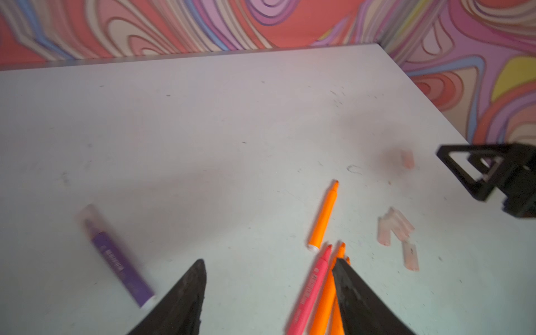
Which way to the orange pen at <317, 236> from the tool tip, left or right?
Relative to the end effector, the orange pen at <317, 236> falls on the right.
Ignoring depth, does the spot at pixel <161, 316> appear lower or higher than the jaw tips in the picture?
In the picture, the spot at pixel <161, 316> appears lower than the jaw tips.
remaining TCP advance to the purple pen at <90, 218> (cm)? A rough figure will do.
In the pointing direction, the distance still to close between the jaws and the purple pen at <90, 218> is 12cm.
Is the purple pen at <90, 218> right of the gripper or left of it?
To grasp the purple pen at <90, 218>, the jaws have to slide left.
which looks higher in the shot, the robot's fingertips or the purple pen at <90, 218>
In the shot, the purple pen at <90, 218> appears higher than the robot's fingertips.
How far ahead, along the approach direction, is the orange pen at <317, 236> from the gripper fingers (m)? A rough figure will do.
In the gripper's forward direction, the gap from the tips to the orange pen at <317, 236> measures 0.14m.
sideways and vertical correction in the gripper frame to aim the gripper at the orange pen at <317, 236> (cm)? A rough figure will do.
In the end effector's frame, pointing the fingers straight at the orange pen at <317, 236> calls for a shift of 7cm right and 12cm down.
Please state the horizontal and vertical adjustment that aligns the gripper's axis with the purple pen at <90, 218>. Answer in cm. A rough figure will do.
Aligning the claw with the purple pen at <90, 218> in gripper coordinates takes 22cm left and 7cm down.
